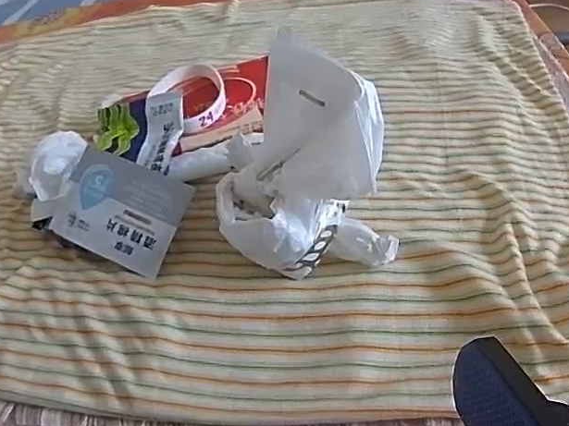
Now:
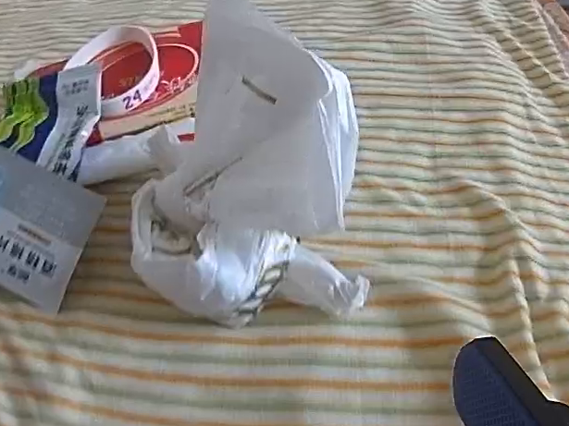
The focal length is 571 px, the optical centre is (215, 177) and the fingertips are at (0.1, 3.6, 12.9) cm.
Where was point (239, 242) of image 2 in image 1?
[301, 209]
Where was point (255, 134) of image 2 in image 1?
[310, 130]
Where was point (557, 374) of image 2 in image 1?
[547, 302]
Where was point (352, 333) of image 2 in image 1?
[386, 278]
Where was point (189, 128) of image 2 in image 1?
[253, 139]
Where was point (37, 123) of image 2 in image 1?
[131, 137]
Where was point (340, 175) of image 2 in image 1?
[372, 155]
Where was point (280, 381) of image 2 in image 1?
[335, 314]
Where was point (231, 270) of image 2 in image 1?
[296, 228]
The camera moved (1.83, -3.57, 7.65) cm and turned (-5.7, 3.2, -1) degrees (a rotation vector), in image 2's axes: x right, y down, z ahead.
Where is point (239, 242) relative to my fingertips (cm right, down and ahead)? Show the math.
In image 1: (301, 209)
Lens distortion: small
Corrected for the turn = (301, 209) rotated by (5.7, -3.2, 1) degrees = (268, 153)
Shift in y = 153 - 242 = -89 px
Pixels from centre = 153 - 177 = -24 px
Depth = (focal length · move down - pixels from centre · move ahead) / shift = (571 · (-3.57) - (-24) · 7.65) / (-89) = (-2038.47 - (-183.6)) / (-89) = -1854.87 / (-89) = 20.8 cm
Right of the camera = (x - centre x) · depth / focal length = (239 - 215) · 20.8 / 571 = 0.9 cm
Down from the camera = (y - centre y) · depth / focal length = (242 - 177) · 20.8 / 571 = 2.4 cm
From the fingertips = (right, down, depth) - fingertips = (0.9, 2.4, 20.8) - (0.1, 3.6, 12.9) = (0.8, -1.2, 7.9) cm
Is that point where the fingertips would close? no
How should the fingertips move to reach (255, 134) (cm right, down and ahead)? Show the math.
In image 1: (310, 130)
Lens distortion: small
Corrected for the turn = (310, 130) rotated by (5.7, -3.2, 1) degrees = (280, 74)
Shift in y = 74 - 134 = -60 px
Pixels from centre = 74 - 177 = -103 px
Depth = (focal length · move down - pixels from centre · move ahead) / shift = (571 · (-3.57) - (-103) · 7.65) / (-60) = (-2038.47 - (-787.95)) / (-60) = -1250.52 / (-60) = 20.8 cm
Right of the camera = (x - centre x) · depth / focal length = (255 - 215) · 20.8 / 571 = 1.5 cm
Down from the camera = (y - centre y) · depth / focal length = (134 - 177) · 20.8 / 571 = -1.6 cm
From the fingertips = (right, down, depth) - fingertips = (1.5, -1.6, 20.8) - (0.1, 3.6, 12.9) = (1.4, -5.2, 7.9) cm
Is that point where the fingertips would close? no
